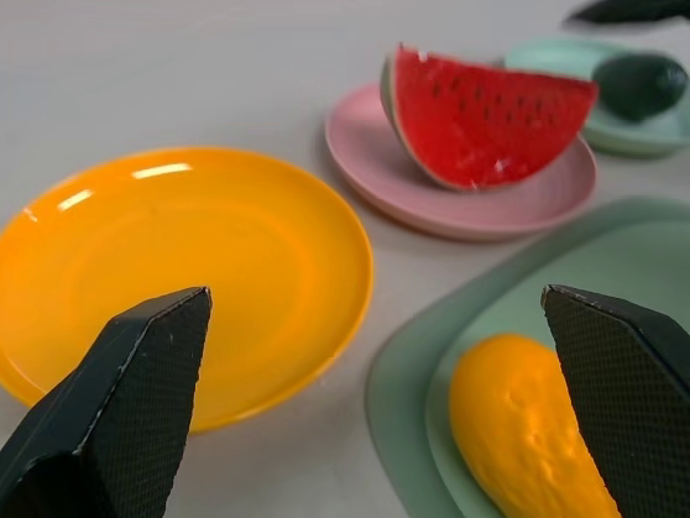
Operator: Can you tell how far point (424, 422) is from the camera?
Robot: Approximately 20.3cm.
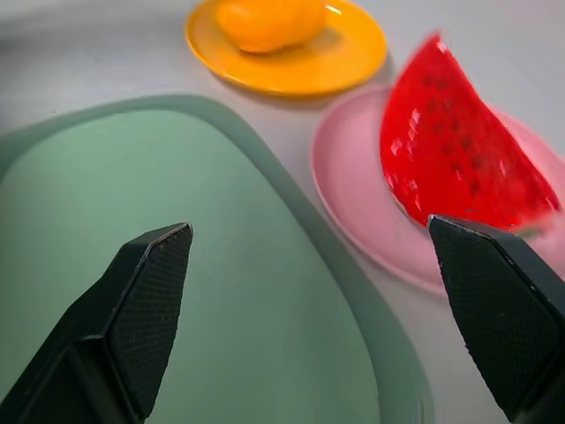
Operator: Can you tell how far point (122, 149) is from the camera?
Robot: Approximately 24.1cm.
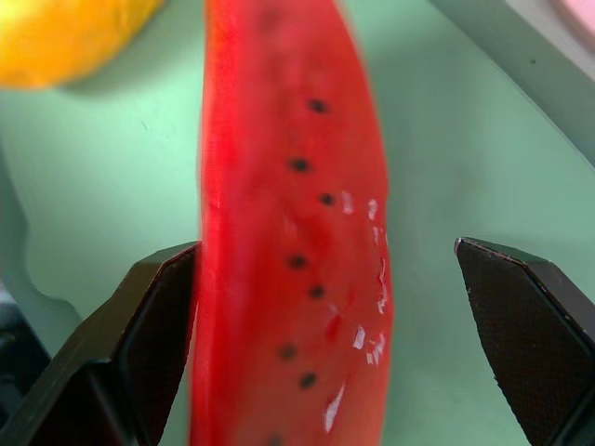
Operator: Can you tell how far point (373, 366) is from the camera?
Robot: Approximately 8.5cm.
